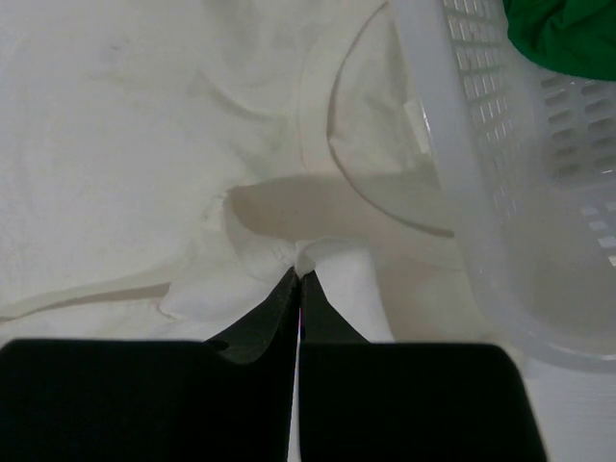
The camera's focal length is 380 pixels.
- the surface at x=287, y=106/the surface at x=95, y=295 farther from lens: The surface at x=95, y=295
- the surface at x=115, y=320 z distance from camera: 38.4 centimetres
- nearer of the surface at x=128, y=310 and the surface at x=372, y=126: The surface at x=372, y=126
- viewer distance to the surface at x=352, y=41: 22.2 centimetres
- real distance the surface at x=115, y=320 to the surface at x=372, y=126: 32.4 centimetres
